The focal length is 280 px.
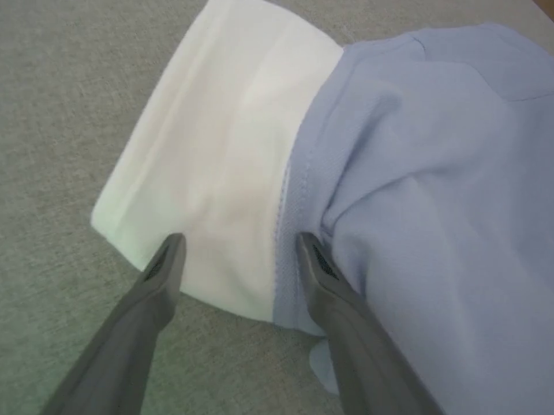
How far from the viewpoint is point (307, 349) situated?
118 millimetres

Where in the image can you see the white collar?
(212, 156)

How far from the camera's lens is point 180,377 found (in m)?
0.099

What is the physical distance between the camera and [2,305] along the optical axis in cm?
8.6

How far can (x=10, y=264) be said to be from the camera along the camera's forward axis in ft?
0.298

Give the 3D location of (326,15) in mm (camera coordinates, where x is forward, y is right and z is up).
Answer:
(206, 37, 141)

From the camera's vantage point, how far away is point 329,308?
7.5 cm

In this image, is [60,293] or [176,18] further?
[176,18]

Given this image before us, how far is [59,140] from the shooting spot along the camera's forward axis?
0.363 ft

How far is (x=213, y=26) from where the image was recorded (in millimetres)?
125

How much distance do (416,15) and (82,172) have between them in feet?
0.951

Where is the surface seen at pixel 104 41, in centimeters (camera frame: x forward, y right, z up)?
(13.5, -8.9, 8.6)

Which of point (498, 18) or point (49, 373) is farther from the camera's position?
point (498, 18)

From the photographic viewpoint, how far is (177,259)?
88 millimetres

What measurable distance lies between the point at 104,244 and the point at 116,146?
0.143 feet

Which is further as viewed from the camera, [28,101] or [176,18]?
[176,18]

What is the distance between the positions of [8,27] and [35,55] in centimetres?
2.4

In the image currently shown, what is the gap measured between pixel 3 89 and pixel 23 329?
0.104 metres
